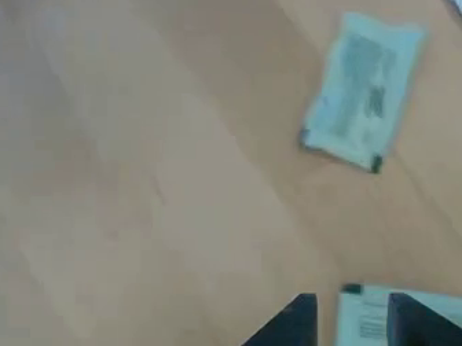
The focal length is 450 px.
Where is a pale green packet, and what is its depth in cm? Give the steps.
Position in the image: (354, 116)
Edge pixels: (324, 73), (404, 102)
Span in pixels = sqrt((404 - 324)^2 + (102 - 73)^2) = 85 px
True span ≈ 2.7 cm
Depth = focal length * true span / span in pixels = 450 * 2.7 / 85 = 14.3 cm
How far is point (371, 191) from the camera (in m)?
0.13
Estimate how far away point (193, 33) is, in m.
0.14
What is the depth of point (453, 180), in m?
0.13
